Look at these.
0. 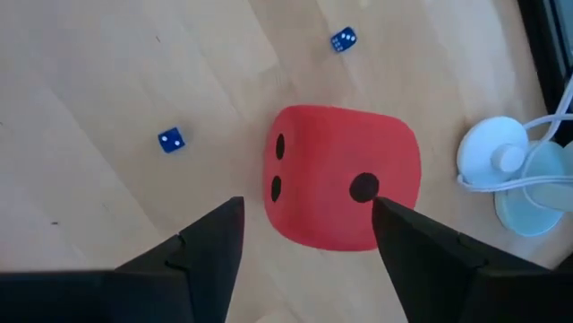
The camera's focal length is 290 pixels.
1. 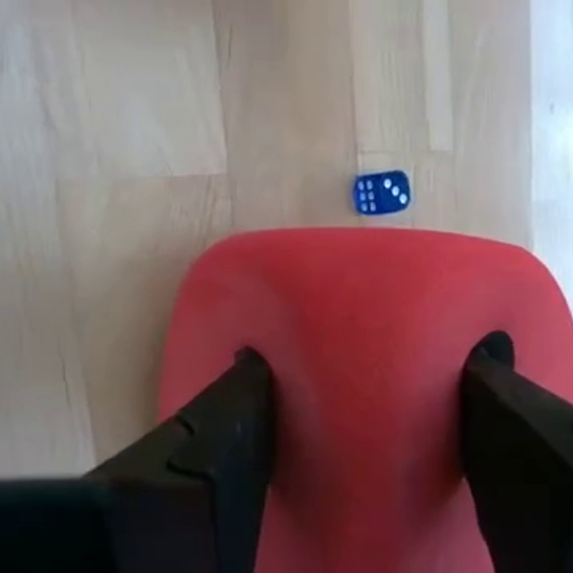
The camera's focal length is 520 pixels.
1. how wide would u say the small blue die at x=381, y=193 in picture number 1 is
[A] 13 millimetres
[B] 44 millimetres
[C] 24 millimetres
[A]
